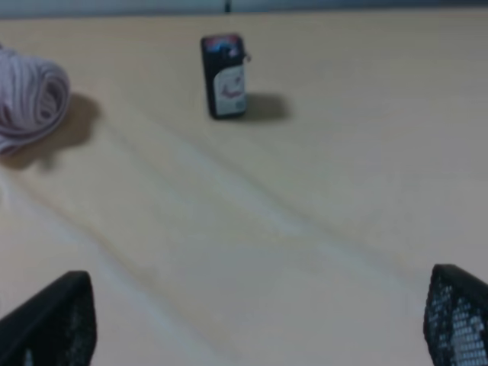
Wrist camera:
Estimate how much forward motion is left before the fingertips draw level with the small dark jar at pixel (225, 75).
Approx. 37.8 cm.

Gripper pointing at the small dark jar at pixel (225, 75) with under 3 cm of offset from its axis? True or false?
true

